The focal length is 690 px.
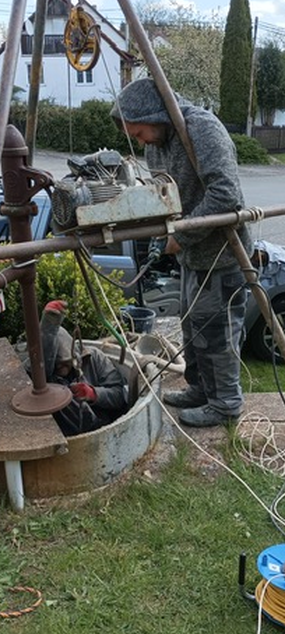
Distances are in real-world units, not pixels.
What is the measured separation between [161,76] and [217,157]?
472 mm

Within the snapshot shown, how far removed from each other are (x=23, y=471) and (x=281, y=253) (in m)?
3.27

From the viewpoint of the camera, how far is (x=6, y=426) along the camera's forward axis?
3.38 metres

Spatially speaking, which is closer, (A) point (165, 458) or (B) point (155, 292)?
(A) point (165, 458)

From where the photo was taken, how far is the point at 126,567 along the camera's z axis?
3027 millimetres

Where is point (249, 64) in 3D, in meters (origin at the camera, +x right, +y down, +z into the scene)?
(4.70, -11.08, 30.45)

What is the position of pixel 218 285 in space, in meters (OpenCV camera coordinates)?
(0.43, -0.18, 3.92)

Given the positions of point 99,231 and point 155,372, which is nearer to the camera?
point 99,231

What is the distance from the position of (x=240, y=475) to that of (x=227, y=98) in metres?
29.0

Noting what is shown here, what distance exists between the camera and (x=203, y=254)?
3826 mm

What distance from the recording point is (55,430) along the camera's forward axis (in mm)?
3323

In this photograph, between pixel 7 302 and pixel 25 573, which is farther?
pixel 7 302

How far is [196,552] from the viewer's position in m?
3.16

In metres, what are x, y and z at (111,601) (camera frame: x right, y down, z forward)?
(-0.13, 1.19, 2.85)

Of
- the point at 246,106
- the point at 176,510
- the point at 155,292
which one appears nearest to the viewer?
the point at 176,510

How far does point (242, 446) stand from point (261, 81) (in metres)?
32.3

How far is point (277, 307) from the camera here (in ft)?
19.6

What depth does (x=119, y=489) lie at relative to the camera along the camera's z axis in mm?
3573

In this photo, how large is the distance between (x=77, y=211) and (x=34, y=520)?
1.52 meters

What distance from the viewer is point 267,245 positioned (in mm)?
5833

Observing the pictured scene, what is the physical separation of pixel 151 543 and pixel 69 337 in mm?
1492

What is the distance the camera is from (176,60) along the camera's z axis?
1241 inches

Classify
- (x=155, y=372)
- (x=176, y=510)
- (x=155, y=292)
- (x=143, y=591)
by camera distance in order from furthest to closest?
(x=155, y=292) → (x=155, y=372) → (x=176, y=510) → (x=143, y=591)
